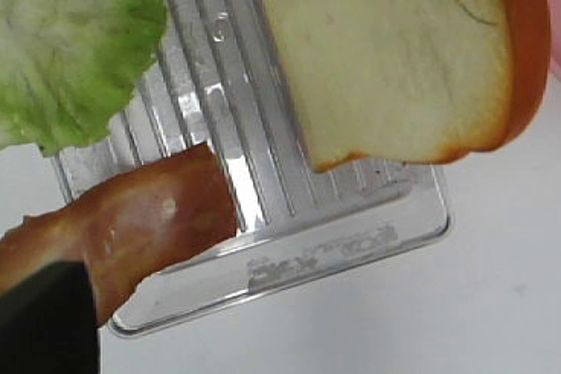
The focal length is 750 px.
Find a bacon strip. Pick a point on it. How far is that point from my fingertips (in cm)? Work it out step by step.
Where the fingertips would meet: at (357, 311), depth ≈ 12.1 cm
Bacon strip: at (150, 219), depth ≈ 30.7 cm
Forward = object depth - fingertip depth = 30.7 - 12.1 = 18.6 cm
Right of the fingertips ≈ -8.4 cm
Down from the fingertips ≈ 1.1 cm
Distance = √(forward² + right² + down²) = √(18.6² + (-8.4)² + 1.1²) = 20.4 cm
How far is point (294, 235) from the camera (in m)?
0.326
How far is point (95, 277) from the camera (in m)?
0.262
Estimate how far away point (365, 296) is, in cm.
33.1
